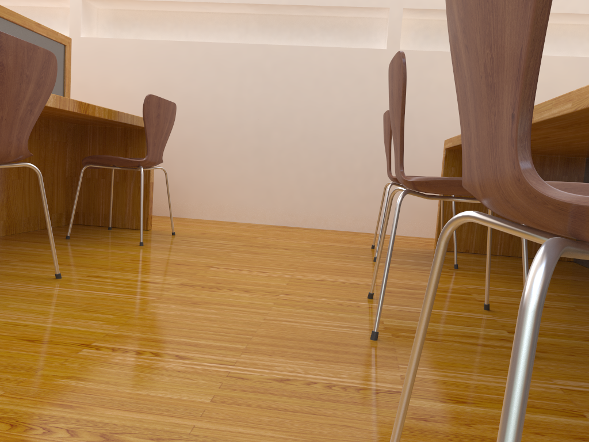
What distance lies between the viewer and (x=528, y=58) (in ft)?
1.02

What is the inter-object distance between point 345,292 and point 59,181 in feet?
5.98

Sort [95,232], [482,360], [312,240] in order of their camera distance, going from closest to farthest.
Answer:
[482,360] < [95,232] < [312,240]

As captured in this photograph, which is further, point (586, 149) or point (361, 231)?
point (361, 231)

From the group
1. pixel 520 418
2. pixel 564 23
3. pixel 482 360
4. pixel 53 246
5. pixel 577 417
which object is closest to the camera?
pixel 520 418

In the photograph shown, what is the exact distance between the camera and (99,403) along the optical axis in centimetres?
82

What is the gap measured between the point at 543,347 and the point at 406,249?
60.4 inches

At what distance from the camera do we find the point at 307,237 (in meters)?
3.00

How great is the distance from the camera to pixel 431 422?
2.72ft

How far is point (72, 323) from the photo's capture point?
1.20 meters

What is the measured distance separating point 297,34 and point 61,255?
7.74 ft

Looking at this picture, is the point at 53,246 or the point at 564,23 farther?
the point at 564,23

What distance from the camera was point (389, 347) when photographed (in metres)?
1.18

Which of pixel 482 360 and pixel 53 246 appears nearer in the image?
pixel 482 360

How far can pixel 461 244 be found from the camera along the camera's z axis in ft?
9.20

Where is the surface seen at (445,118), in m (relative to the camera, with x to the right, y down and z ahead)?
(0.98, -0.66, 3.31)

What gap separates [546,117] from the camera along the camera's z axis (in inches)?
50.2

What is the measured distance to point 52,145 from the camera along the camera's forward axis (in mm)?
2635

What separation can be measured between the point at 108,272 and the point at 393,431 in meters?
1.33

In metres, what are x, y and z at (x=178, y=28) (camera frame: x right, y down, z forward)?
(-0.84, -1.39, 3.69)

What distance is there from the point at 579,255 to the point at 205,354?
0.84m

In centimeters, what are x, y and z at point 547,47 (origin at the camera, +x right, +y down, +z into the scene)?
(168, -115, 340)

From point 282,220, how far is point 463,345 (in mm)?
2346
